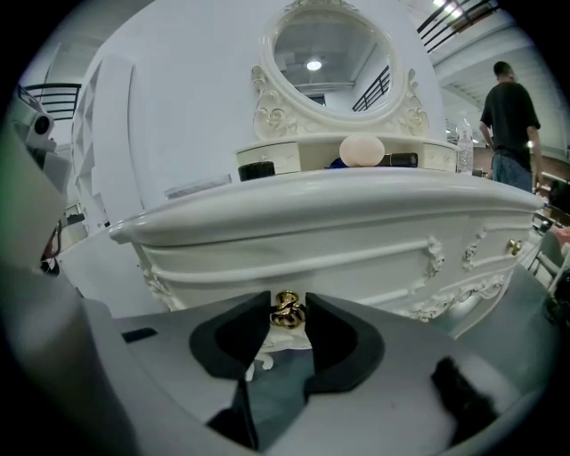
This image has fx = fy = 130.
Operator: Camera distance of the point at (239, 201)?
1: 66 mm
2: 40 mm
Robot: 1
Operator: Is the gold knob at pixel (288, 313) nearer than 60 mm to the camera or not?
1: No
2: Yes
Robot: 1
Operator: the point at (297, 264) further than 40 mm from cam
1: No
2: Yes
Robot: 2
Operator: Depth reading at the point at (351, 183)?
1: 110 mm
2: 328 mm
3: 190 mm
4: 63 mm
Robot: 4
